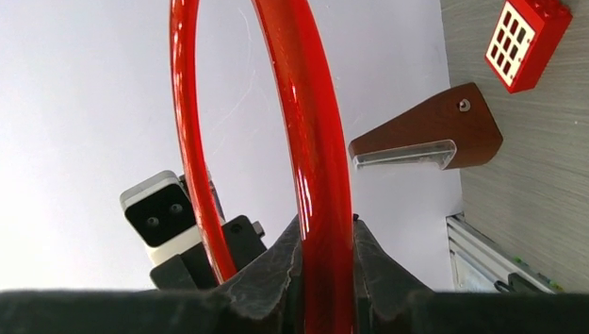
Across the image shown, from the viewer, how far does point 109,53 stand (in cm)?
65.2

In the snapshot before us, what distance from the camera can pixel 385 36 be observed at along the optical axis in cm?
69.0

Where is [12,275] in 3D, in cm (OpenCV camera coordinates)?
(-46.0, 17.8, 71.3)

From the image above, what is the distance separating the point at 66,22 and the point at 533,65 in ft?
2.08

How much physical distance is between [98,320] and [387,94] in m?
0.72

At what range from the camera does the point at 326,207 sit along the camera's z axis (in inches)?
4.08

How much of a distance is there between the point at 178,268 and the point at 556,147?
0.41 metres

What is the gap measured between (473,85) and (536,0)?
19.3 centimetres

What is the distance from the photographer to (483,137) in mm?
535

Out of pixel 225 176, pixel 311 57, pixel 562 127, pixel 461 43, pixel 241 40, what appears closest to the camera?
pixel 311 57

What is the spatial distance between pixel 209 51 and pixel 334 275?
61.7 cm

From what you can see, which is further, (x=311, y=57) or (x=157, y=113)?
(x=157, y=113)

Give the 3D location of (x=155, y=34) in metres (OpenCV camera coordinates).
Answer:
(-0.209, -0.202, 0.653)

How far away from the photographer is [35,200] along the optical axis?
68.9cm

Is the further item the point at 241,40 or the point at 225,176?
the point at 225,176

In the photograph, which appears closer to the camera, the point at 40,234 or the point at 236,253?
the point at 236,253

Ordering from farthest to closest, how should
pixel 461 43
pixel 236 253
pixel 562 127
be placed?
pixel 461 43 → pixel 562 127 → pixel 236 253

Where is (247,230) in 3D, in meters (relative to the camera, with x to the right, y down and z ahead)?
(-0.031, 0.043, 0.281)

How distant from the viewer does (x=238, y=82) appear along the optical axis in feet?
2.24

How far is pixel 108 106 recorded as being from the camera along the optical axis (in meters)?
0.67

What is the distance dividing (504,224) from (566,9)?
318mm

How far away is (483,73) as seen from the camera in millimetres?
540

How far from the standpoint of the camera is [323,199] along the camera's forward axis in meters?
0.10
